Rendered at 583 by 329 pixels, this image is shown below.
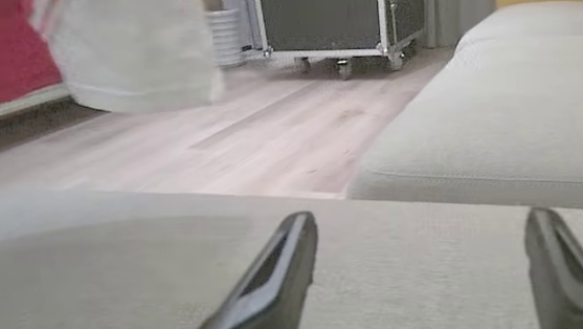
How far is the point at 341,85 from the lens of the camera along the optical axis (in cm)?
280.8

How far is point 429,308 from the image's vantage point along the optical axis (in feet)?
1.006

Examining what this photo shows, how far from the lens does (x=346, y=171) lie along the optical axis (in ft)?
5.335

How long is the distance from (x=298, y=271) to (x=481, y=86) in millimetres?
884

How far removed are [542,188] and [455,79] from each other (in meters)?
0.504

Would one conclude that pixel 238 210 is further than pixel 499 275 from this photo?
Yes

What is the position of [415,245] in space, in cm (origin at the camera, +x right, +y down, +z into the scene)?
(9.3, 6.2, 38.5)

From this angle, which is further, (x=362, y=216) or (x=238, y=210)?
(x=238, y=210)

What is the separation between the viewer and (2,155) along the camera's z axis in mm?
2285

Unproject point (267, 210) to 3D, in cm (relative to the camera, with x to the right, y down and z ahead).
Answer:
(-2.1, 4.3, 50.6)

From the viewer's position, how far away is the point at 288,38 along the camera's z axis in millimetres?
2977

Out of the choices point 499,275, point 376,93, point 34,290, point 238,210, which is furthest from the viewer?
point 376,93

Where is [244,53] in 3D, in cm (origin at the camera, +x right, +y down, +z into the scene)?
(-31.6, -78.5, 388.7)

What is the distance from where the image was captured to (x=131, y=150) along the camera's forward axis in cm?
212.9

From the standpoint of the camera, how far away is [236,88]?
301.8 centimetres

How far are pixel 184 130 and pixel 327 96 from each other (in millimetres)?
698

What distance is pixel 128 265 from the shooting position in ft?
1.425

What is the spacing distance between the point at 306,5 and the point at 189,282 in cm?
265.1

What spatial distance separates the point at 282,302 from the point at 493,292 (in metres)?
0.266

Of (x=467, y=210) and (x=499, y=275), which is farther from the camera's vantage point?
(x=467, y=210)

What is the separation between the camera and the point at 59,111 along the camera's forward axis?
2898mm

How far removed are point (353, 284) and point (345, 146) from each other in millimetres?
1519

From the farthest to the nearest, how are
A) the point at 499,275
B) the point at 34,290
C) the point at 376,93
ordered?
the point at 376,93 → the point at 34,290 → the point at 499,275
